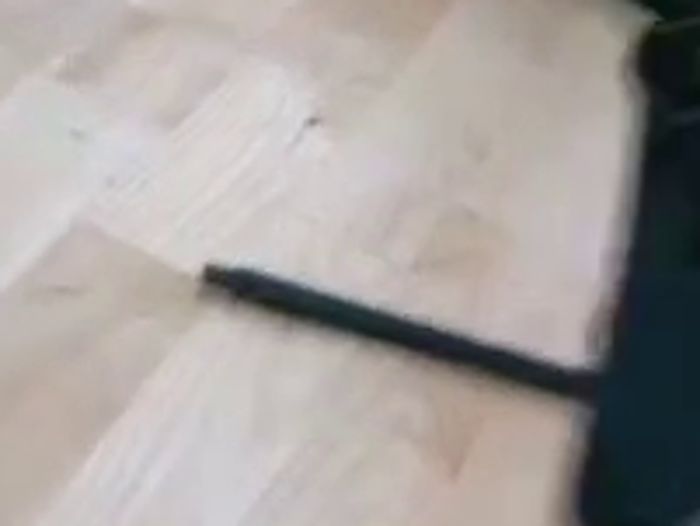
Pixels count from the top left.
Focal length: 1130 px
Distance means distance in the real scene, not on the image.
Please estimate how far the spot at pixel column 120, row 47 lies from the spot at pixel column 614, row 155. Reply in plain English. Approximately 194 mm.
Please estimate how far the spot at pixel column 102, row 409 lies from the spot at pixel column 325, row 325. Reply in plain English. Approximately 75 mm.
Please estimate how far the spot at pixel column 496, row 85 lies from the spot at pixel column 252, row 350. Reply in plain English. Approximately 184 mm.
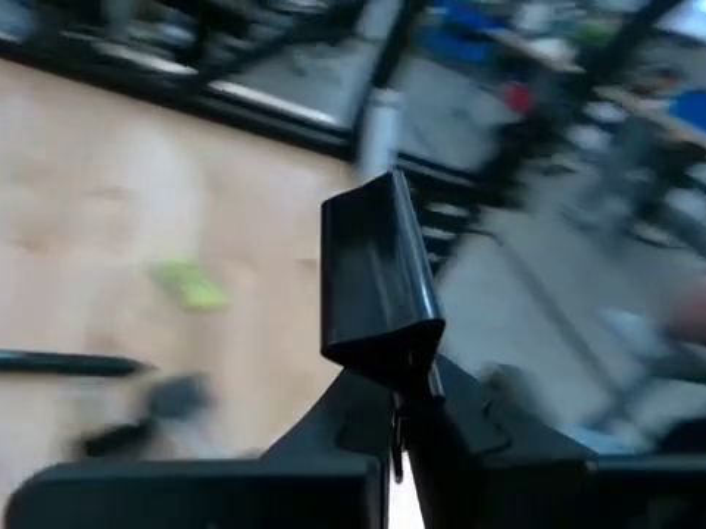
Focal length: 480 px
Please estimate how far the spot at pixel column 259, row 159 lies from the spot at pixel column 322, row 143. Reply in plain English. Approximately 113 mm.
Please estimate how far the spot at pixel column 609, row 381 lies from the spot at pixel column 427, row 497. Reply in plain English. Approximately 2393 mm.
Please estimate how far the spot at pixel column 471, row 269 lies from the spot at pixel column 478, row 350. Reply in plain English. Approximately 680 mm.
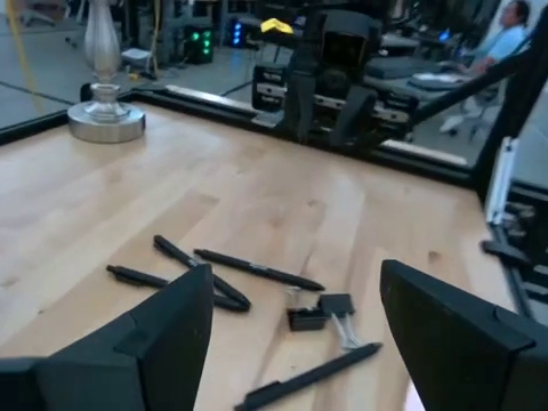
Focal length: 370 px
Please estimate how far the spot at pixel column 258, row 291 lies from the spot at pixel column 86, row 95. Reply in plain English. Approximately 619 mm.
Please estimate how far the spot at pixel column 437, row 180 lies from the spot at pixel column 444, row 195. Reply in plain English. Approximately 58 mm.
Please estimate how far the spot at pixel column 27, row 198 lies from the spot at pixel column 401, row 232. Reply in plain English. Approximately 481 mm.
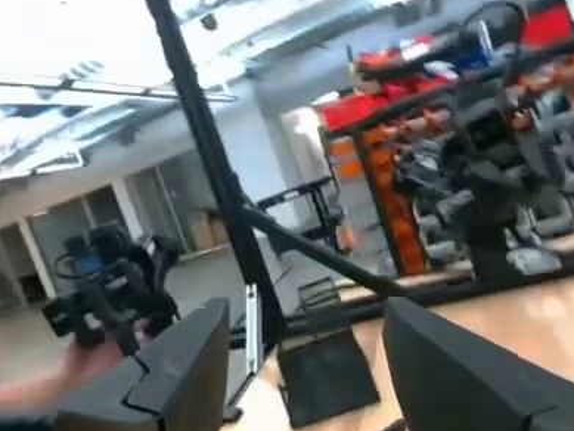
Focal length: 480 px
Please estimate how far the spot at pixel column 205, row 163 lies from the spot at pixel column 24, row 275. Reply in plain English. Approximately 5545 mm.
Please estimate how far the spot at pixel column 406, row 58 lies from the spot at pixel column 428, row 322. Reply in plain English. Approximately 4235 mm.
Please estimate how far the spot at pixel column 106, row 121 lies from the spot at pixel column 313, row 28. Reply in plain English. Approximately 2600 mm.
